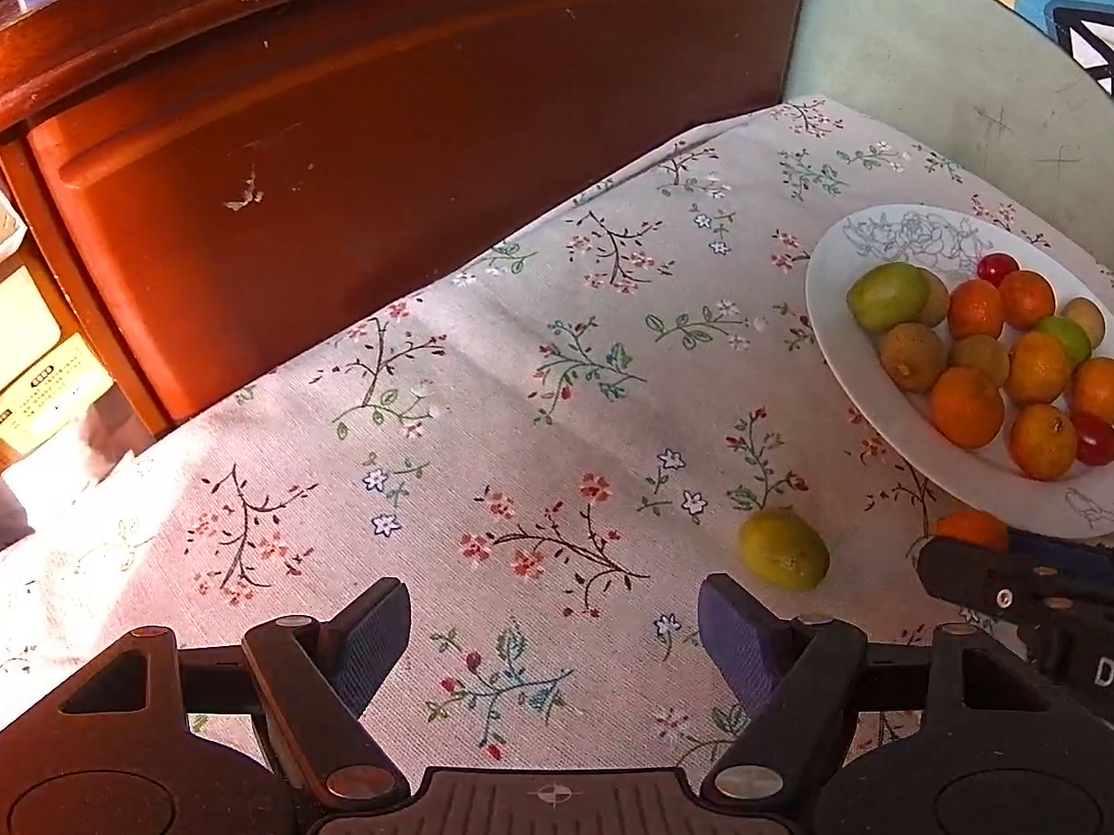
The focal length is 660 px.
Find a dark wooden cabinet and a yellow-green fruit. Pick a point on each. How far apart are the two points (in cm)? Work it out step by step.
Dark wooden cabinet: pixel (397, 117), depth ≈ 23.1 cm
Yellow-green fruit: pixel (784, 550), depth ≈ 19.3 cm
Gap in the image plane ≈ 20.6 cm
Depth gap = 23.1 - 19.3 = 3.8 cm
Total distance = √(gap in the image plane² + depth gap²) = √(20.6² + 3.8²) = 20.9 cm
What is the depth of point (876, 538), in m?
0.215
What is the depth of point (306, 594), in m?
0.197
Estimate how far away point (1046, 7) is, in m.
0.245
